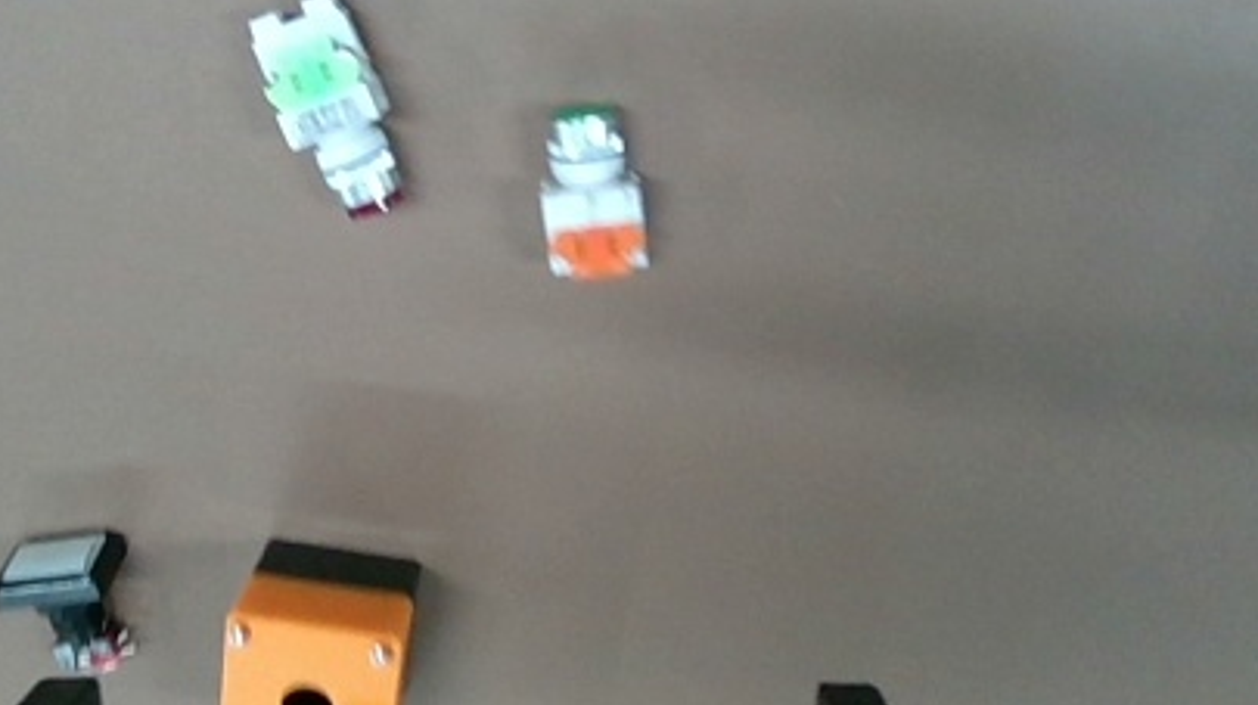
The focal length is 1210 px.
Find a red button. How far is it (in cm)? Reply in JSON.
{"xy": [321, 94], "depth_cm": 44.9}
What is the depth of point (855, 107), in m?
0.47
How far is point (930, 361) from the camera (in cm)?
49.9
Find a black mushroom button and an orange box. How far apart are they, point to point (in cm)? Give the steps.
Black mushroom button: pixel (63, 582), depth ≈ 51.6 cm
Orange box: pixel (315, 669), depth ≈ 48.3 cm
Difference in the image plane ≈ 11.8 cm
Depth difference = 51.6 - 48.3 = 3.3 cm
Distance = √(difference in the image plane² + depth difference²) = √(11.8² + 3.3²) = 12.3 cm
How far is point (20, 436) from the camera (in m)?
0.53
